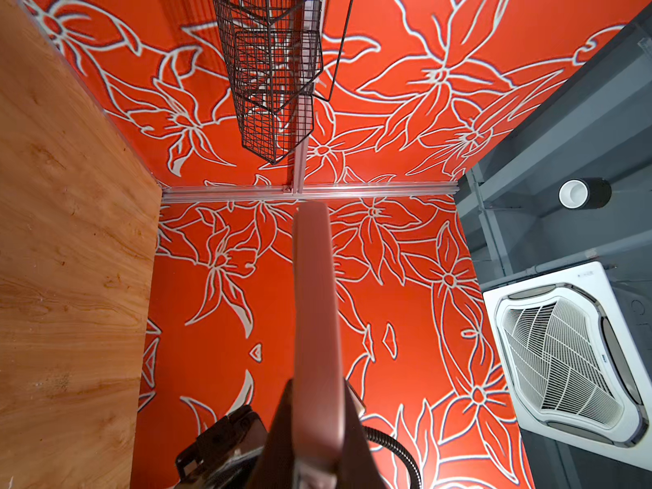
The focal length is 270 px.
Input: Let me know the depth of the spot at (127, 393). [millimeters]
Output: 545
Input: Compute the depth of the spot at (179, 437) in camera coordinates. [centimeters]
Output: 64.8
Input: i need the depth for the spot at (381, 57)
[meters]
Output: 0.493
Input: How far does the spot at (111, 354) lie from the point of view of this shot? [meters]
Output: 0.495
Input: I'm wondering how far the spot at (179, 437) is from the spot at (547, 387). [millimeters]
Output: 2245
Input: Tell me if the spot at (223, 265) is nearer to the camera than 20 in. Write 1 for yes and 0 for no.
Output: 0
